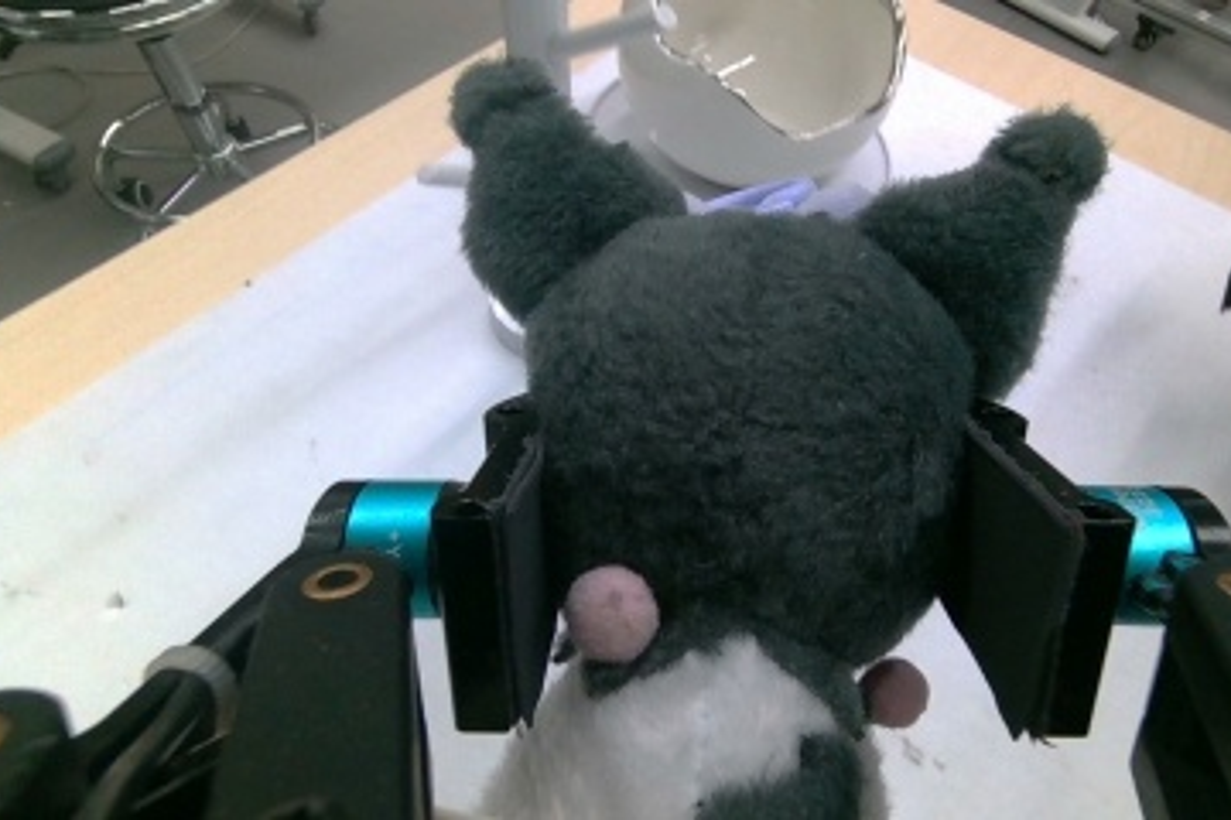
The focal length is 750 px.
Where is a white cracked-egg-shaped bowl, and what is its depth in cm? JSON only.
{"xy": [777, 66], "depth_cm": 38.8}
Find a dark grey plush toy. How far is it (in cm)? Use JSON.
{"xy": [753, 374], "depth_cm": 7.4}
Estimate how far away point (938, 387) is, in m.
0.080
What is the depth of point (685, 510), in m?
0.073
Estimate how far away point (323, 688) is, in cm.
5.4
